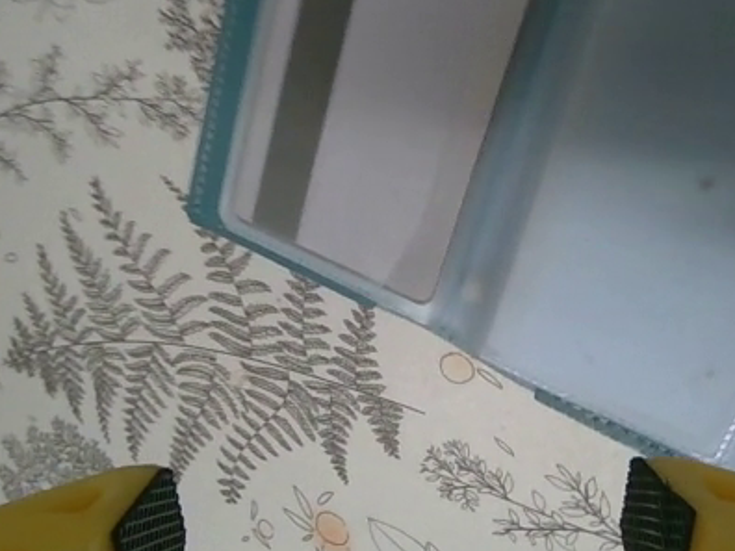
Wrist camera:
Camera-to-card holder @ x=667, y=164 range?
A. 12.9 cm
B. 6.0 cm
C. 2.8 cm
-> A.
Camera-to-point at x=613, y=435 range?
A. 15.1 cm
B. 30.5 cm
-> A.
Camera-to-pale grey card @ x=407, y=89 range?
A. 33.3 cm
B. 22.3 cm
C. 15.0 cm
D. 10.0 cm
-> C.
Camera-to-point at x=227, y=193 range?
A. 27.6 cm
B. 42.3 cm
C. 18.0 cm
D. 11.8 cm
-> C.
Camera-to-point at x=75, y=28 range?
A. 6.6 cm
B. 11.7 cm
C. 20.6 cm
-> C.
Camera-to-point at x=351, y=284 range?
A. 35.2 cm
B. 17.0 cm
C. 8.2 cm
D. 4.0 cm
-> B.
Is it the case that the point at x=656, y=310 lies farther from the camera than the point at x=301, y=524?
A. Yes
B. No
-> B.
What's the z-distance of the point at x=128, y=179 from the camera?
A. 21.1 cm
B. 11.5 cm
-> A.
